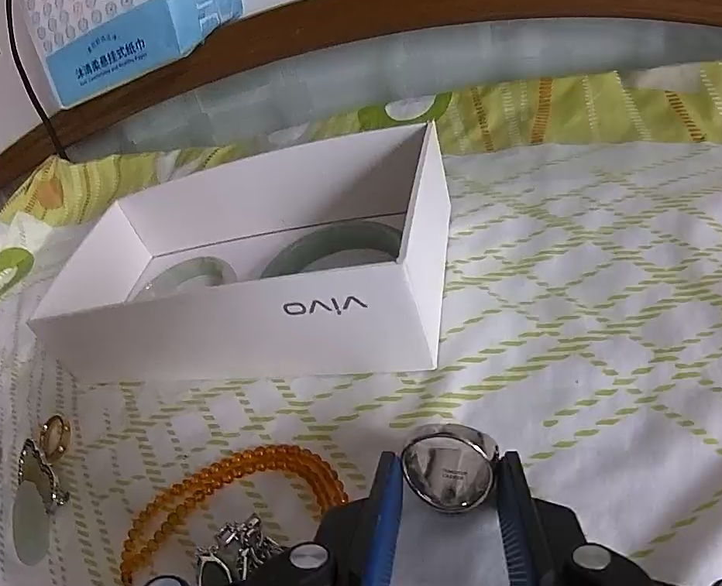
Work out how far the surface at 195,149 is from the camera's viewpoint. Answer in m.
about 0.379 m
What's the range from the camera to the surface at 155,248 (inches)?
about 10.6 in
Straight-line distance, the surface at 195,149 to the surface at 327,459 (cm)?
about 32.3 cm
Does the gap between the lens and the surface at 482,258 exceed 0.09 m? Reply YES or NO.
YES
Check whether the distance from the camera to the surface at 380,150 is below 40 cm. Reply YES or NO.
YES
